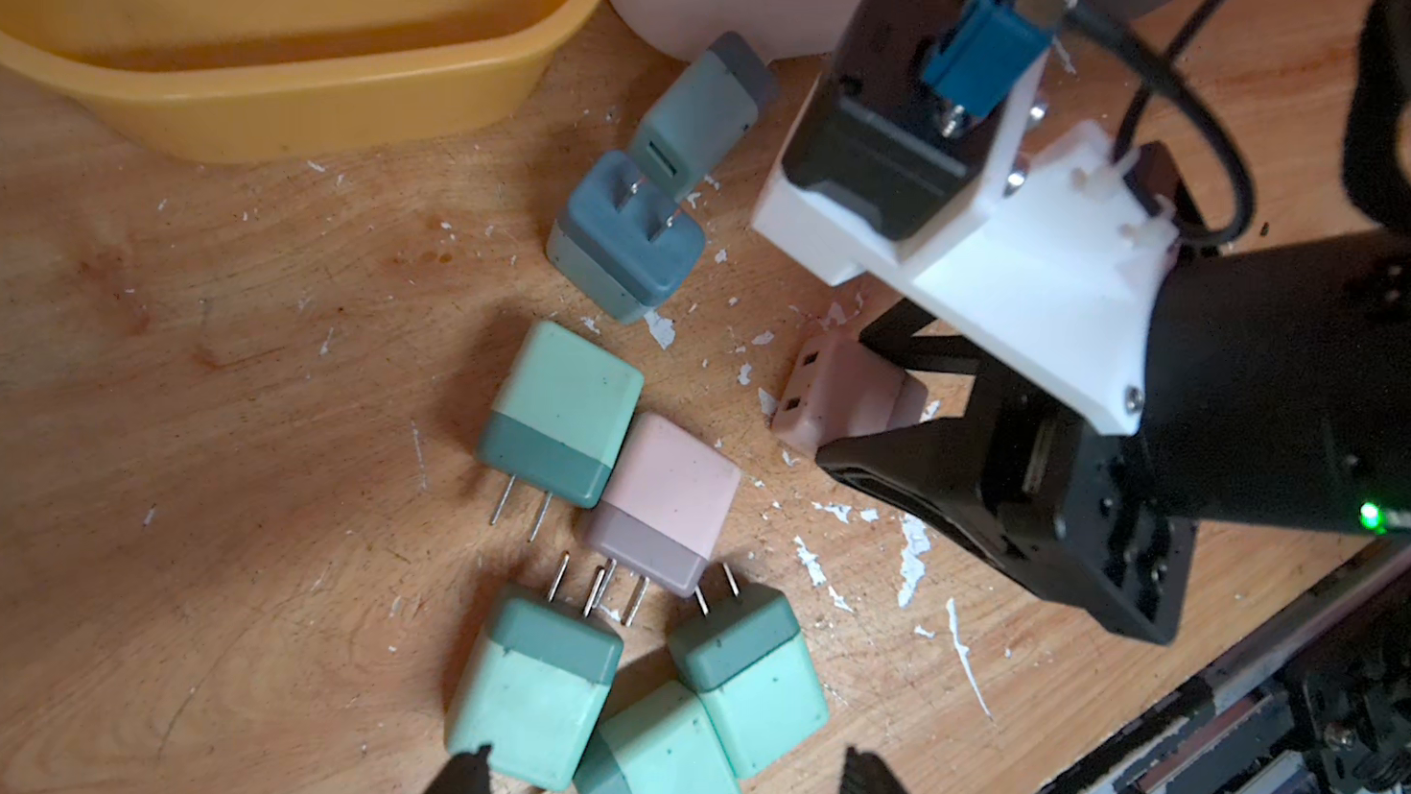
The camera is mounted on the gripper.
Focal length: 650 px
**I need the width of the teal plug at (740, 649). Give it in mm.**
about 40mm

